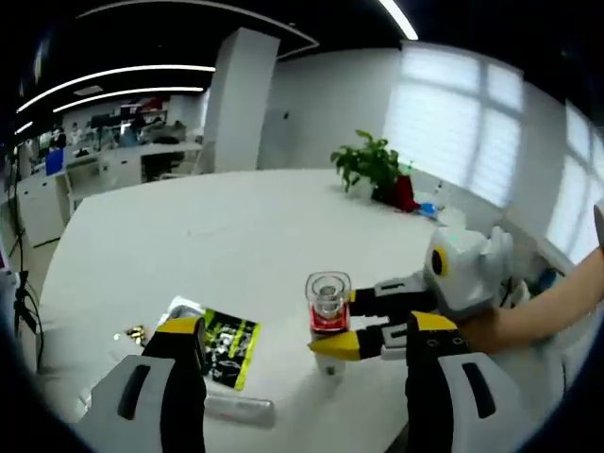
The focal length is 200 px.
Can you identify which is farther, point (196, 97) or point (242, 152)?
point (196, 97)

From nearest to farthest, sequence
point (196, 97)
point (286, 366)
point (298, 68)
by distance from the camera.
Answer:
point (286, 366) < point (298, 68) < point (196, 97)

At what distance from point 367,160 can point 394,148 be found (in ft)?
5.444

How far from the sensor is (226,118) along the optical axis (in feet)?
7.661

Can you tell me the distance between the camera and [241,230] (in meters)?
0.534

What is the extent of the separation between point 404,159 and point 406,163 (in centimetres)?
5.2

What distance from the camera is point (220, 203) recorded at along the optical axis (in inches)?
26.65

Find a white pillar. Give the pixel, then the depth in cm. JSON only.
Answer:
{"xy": [231, 98], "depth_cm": 222.8}

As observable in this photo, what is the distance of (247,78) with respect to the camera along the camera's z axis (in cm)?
220.1

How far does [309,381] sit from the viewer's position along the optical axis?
0.212 metres

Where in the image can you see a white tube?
(241, 408)

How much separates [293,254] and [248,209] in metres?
0.284

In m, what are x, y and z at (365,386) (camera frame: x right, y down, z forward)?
(0.084, 0.229, 0.208)

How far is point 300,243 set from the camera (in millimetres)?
535

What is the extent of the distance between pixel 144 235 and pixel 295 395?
1.687 ft

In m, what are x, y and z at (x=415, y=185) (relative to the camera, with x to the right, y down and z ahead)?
(1.308, -0.482, 2.118)

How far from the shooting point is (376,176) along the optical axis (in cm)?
90.1

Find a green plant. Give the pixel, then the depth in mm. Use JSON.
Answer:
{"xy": [368, 165], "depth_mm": 877}

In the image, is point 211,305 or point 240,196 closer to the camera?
point 211,305

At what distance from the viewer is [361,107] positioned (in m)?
2.310
